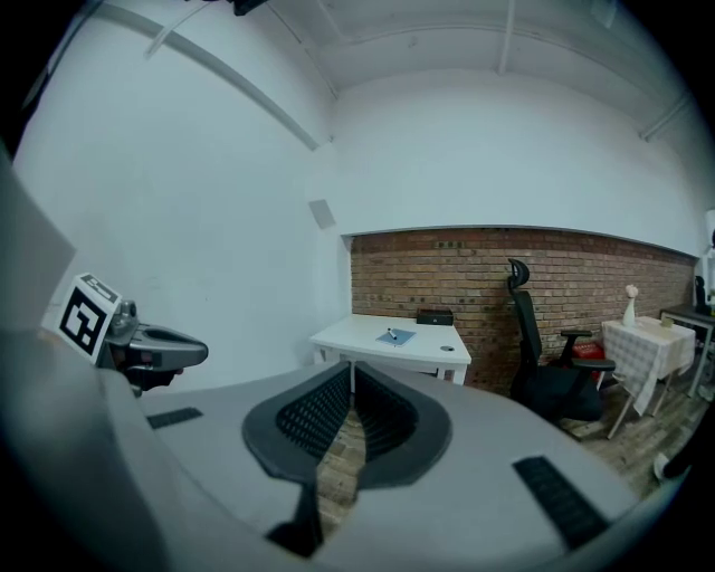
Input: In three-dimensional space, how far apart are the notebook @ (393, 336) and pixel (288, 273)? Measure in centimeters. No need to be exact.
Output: 72 cm
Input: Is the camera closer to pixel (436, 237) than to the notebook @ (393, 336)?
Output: no
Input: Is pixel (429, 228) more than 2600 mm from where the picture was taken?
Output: no
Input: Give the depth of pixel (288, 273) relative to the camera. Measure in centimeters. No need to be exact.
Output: 101 cm
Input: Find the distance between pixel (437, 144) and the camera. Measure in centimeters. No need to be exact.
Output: 98 cm
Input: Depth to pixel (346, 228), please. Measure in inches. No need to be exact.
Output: 50 in
